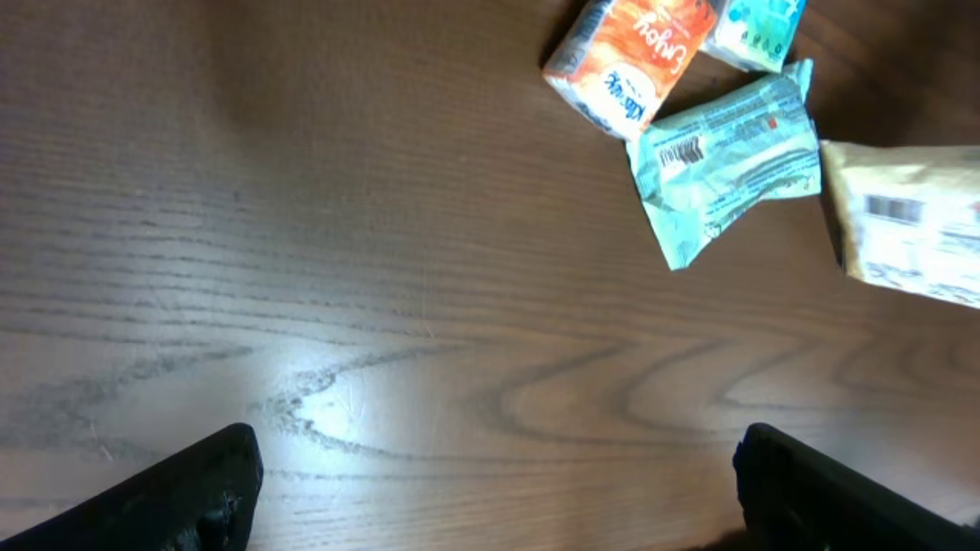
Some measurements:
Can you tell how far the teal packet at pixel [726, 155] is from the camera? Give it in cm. 26.1
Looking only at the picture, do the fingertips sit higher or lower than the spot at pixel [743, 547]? higher
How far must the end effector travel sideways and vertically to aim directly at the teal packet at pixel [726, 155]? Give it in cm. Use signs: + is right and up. [12.3, 1.5]
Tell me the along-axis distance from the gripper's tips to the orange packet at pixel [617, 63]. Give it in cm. 16.7
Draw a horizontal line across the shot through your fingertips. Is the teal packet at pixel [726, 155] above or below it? above
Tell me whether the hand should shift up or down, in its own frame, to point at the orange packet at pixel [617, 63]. up
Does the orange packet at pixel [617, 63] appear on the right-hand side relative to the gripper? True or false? true
